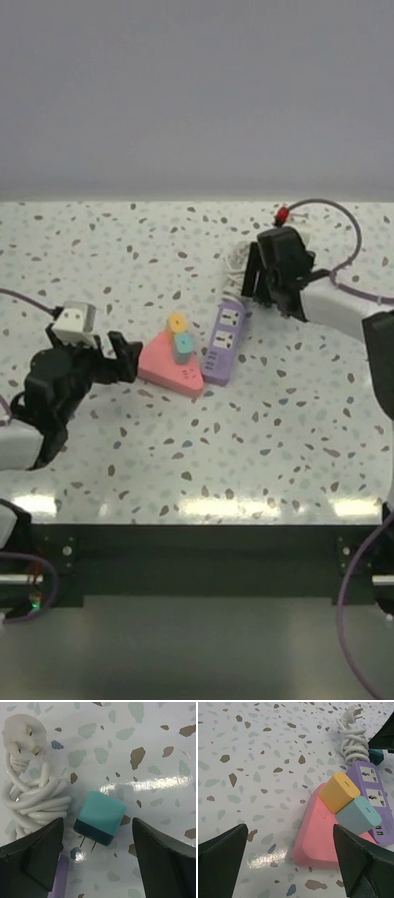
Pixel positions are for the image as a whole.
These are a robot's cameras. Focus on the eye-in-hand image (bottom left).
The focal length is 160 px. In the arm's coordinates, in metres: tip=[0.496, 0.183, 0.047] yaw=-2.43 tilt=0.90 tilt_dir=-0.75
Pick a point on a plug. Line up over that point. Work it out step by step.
Plug: pixel (99, 816)
Going straight down, the gripper lands at: (97, 821)
Gap right in the picture ≈ 0.002 m
Gap up in the picture ≈ 0.005 m
Picture right, in the arm's axes = (cos(yaw), sin(yaw)) = (cos(-2.43), sin(-2.43)) = (-0.757, -0.653)
Picture up, in the arm's axes = (-sin(yaw), cos(yaw)) = (0.653, -0.757)
Move = gap right · picture right + gap up · picture up = 0.002 · (-0.757, -0.653) + 0.005 · (0.653, -0.757) = (0.002, -0.005) m
New position = tip + move = (0.496, 0.183) + (0.002, -0.005) = (0.498, 0.178) m
Length of the move = √(0.002² + (-0.005)²) = 0.005 m
Lined up before moving (within 0.02 m)? 0.005 < 0.02, so yes
